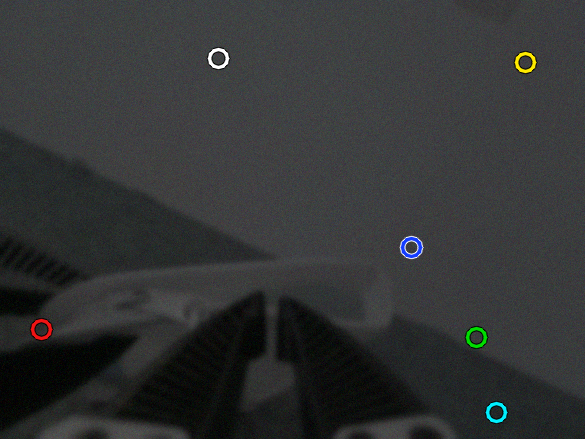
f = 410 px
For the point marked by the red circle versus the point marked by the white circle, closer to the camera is the point marked by the red circle.
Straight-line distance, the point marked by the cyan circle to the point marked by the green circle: 104 millimetres.
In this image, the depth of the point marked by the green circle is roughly 468 millimetres.
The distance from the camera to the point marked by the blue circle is 472 millimetres.
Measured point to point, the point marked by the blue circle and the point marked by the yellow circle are 214 millimetres apart.
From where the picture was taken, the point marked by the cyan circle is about 377 millimetres away.
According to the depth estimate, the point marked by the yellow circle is 382 millimetres from the camera.
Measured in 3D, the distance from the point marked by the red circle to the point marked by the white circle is 400 millimetres.
